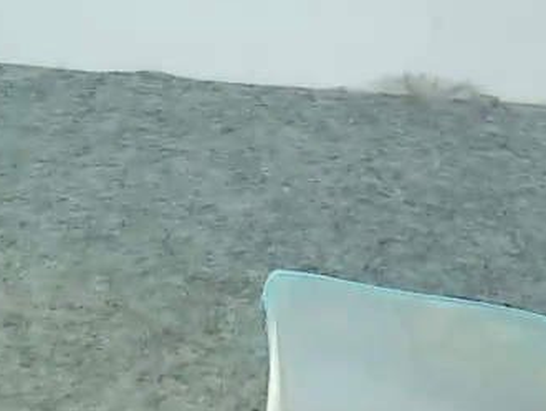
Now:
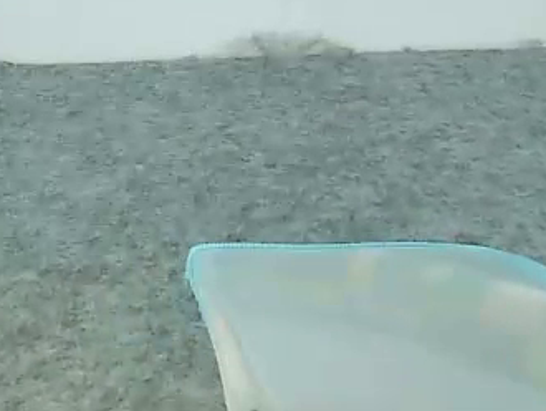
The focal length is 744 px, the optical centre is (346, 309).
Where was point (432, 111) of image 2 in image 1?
out of view
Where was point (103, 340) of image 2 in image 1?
[240, 352]
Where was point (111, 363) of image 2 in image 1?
[247, 375]
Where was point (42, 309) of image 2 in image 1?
[187, 313]
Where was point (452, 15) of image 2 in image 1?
out of view
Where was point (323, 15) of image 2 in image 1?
[473, 63]
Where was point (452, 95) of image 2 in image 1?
out of view
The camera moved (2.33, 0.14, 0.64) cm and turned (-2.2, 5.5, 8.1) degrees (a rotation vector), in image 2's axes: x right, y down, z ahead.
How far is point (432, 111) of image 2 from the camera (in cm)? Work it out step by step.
In image 1: out of view, so can't triangulate
Depth by eye ≈ 39.5 cm
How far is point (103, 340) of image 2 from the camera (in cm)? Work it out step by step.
In image 1: (240, 352)
Lens distortion: small
Corrected for the turn = (240, 352) rotated by (2.2, -5.5, -8.1) degrees = (172, 344)
Shift in x = 172 − 103 = 69 px
Pixels from centre = 172 − 346 = -174 px
Depth = (focal length × move right − pixels from centre × move ahead) / shift = (744 × 2.33 − (-174) × 0.64) / 69 = (1733.52 − (-111.36)) / 69 = 1844.88 / 69 = 26.7 cm
